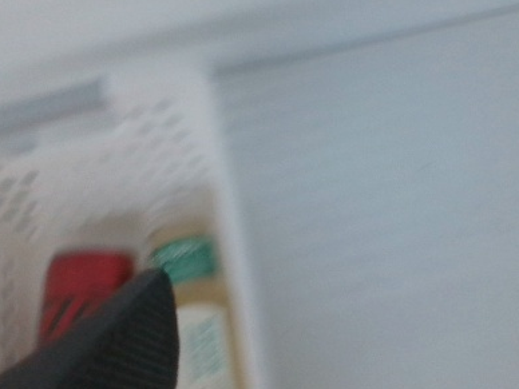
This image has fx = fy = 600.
am i left of the tea bottle at (199,341)
Write 1 for yes and 0 for no.
=> 0
From the camera, how far is the tea bottle at (199,341), in inches? Tell me briefly.
=> From the viewpoint of this photo, the tea bottle at (199,341) is 13.5 in away.
